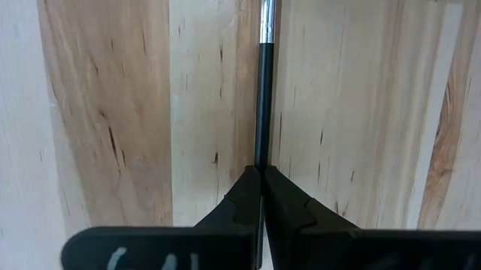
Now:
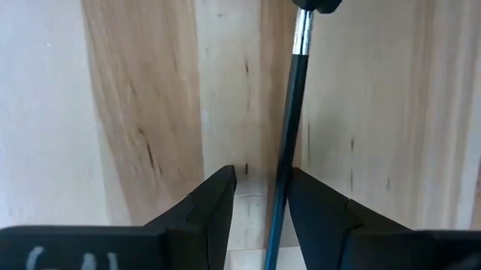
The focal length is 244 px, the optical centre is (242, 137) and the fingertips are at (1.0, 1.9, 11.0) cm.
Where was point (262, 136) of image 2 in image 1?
[235, 124]
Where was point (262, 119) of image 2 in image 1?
[235, 107]
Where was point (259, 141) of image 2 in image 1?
[231, 129]
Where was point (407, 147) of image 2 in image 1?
[372, 140]
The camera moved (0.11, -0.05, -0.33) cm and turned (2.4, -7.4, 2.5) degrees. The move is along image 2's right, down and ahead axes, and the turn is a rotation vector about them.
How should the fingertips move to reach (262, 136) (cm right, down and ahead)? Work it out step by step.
In image 1: (235, 124)
Lens distortion: small
With the camera's turn undone = (235, 124) rotated by (-2.4, 7.4, -2.5) degrees = (266, 134)
Parallax in x = 266 - 262 = 4 px, too small to triangulate
Depth ≈ 10.5 cm
Right of the camera = (x - centre x) · depth / focal length = (262 - 242) · 10.5 / 244 = 0.9 cm
Down from the camera = (y - centre y) · depth / focal length = (136 - 137) · 10.5 / 244 = 0.0 cm
Offset = (right, down, depth) - fingertips = (0.9, 0.0, 10.5) - (1.0, 1.9, 11.0) = (-0.1, -1.9, -0.5) cm
Between the fingers? no
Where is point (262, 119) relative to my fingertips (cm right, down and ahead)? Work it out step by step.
In image 1: (235, 107)
Lens distortion: small
With the camera's turn undone = (235, 107) rotated by (-2.4, 7.4, -2.5) degrees = (265, 117)
Parallax in x = 265 - 262 = 3 px, too small to triangulate
Depth ≈ 10.4 cm
Right of the camera = (x - centre x) · depth / focal length = (262 - 242) · 10.4 / 244 = 0.9 cm
Down from the camera = (y - centre y) · depth / focal length = (119 - 137) · 10.4 / 244 = -0.8 cm
Offset = (right, down, depth) - fingertips = (0.9, -0.8, 10.4) - (1.0, 1.9, 11.0) = (-0.1, -2.7, -0.6) cm
Between the fingers? no
